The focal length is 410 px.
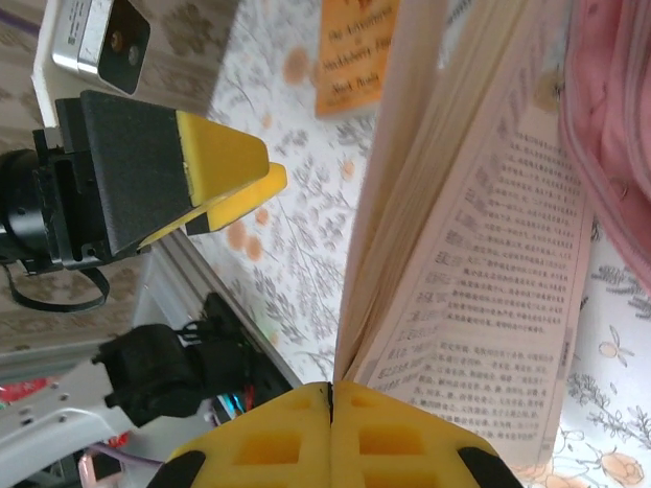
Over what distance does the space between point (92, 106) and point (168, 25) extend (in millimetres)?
476

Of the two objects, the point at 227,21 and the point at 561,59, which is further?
the point at 227,21

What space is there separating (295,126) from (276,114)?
37 mm

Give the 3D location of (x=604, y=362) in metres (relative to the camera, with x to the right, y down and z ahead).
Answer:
(0.160, 0.068, 0.232)

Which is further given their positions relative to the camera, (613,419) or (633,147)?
(613,419)

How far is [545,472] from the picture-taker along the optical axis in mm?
252

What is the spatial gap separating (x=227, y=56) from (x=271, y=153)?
16.4 cm

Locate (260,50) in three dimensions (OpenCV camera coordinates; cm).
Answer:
(-7.4, -22.1, 46.6)

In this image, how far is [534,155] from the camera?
20.7 centimetres

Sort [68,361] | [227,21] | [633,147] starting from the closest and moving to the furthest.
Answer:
[633,147]
[227,21]
[68,361]

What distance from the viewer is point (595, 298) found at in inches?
9.25

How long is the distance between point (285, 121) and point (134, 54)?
226 millimetres

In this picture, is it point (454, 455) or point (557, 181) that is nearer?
point (454, 455)

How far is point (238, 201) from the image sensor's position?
0.872ft

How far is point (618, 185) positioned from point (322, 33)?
27.6 cm

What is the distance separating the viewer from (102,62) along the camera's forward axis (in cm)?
19.3

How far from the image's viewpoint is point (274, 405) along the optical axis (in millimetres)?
78

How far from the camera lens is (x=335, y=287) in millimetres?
381

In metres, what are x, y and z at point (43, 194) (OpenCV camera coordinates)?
(-0.107, -0.019, 0.153)

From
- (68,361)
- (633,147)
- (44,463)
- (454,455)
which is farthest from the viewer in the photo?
(68,361)

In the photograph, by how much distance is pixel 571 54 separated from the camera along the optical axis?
0.208 m

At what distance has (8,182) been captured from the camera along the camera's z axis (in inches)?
7.46

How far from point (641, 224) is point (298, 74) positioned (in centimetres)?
33.2
